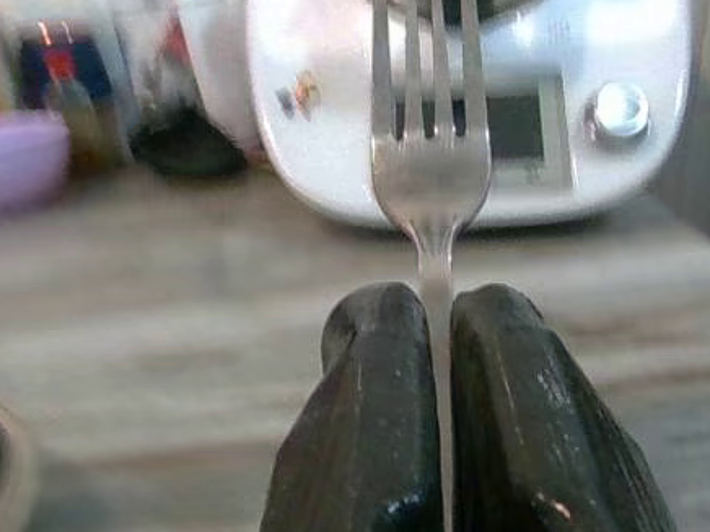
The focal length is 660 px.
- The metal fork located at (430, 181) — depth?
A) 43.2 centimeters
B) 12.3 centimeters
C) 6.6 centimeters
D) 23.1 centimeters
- B
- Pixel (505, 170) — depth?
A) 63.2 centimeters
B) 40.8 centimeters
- B
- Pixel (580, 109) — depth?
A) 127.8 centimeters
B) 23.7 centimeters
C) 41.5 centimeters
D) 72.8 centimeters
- C
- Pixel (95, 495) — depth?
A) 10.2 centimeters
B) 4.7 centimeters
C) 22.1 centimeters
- C
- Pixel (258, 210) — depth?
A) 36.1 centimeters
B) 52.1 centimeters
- B
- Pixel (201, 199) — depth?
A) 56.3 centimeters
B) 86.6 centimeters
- A
